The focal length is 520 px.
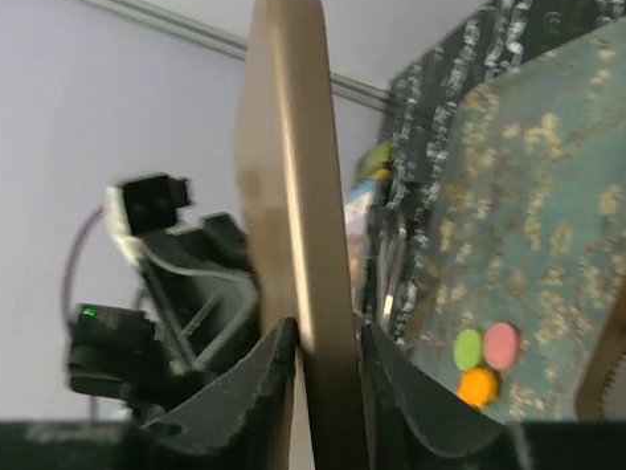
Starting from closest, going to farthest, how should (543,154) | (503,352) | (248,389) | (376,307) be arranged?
(248,389), (503,352), (543,154), (376,307)

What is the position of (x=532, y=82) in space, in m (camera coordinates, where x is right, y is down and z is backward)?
(0.237, -0.164, -0.554)

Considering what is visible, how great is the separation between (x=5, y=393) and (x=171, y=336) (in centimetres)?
63.8

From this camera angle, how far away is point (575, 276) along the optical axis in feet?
1.40

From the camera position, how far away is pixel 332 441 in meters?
0.12

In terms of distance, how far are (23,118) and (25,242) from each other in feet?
0.65

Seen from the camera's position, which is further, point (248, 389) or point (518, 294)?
point (518, 294)

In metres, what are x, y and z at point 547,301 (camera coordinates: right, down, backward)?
(0.208, 0.059, -0.448)

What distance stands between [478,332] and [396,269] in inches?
9.14

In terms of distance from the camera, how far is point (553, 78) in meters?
0.52

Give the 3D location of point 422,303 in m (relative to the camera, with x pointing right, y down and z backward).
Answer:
(0.140, 0.087, -0.649)

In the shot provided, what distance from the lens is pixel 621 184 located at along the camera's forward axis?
0.41 meters

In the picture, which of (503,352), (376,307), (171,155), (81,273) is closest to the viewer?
(503,352)

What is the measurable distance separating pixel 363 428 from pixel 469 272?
1.585ft

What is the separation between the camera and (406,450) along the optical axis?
0.07 m

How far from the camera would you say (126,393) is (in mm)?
403

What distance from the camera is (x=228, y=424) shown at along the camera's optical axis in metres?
0.07

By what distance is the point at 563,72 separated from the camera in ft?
1.68

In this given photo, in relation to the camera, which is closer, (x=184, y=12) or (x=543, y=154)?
(x=543, y=154)

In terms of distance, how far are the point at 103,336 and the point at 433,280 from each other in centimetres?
39.9

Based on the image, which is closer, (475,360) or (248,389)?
(248,389)

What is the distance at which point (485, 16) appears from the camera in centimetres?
70.6

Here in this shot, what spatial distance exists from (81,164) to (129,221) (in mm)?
564
